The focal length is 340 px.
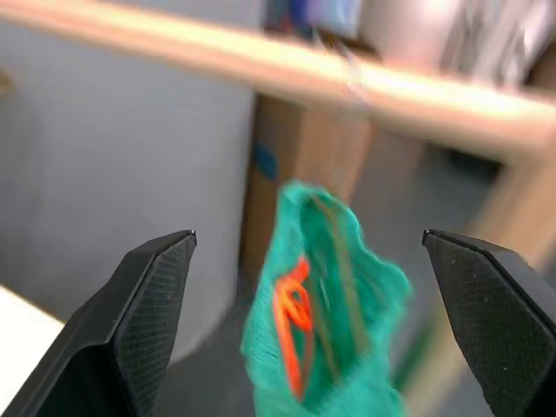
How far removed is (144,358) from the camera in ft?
0.227

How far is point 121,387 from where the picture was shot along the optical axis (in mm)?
63

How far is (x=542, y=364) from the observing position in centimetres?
6.4

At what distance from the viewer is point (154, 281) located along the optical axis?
75mm

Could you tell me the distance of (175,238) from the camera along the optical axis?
0.317 ft

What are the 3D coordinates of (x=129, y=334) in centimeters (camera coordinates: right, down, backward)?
(-2.7, 2.4, -6.4)

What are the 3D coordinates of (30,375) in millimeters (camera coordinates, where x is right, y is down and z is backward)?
(-41, 28, -57)

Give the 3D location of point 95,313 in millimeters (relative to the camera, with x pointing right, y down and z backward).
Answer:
(-34, 20, -64)

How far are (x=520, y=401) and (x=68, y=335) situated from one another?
0.088 meters

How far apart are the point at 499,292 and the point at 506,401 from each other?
22 mm

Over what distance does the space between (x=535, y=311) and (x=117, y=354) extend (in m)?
0.077

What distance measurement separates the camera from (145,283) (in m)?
0.072

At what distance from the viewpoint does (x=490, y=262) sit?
7.7cm

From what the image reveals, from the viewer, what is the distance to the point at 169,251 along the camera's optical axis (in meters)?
0.088

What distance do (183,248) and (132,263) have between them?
0.022 metres

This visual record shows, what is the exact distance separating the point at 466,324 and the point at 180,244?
78mm

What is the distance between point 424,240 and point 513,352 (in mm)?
50

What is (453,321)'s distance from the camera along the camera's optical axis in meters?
0.093
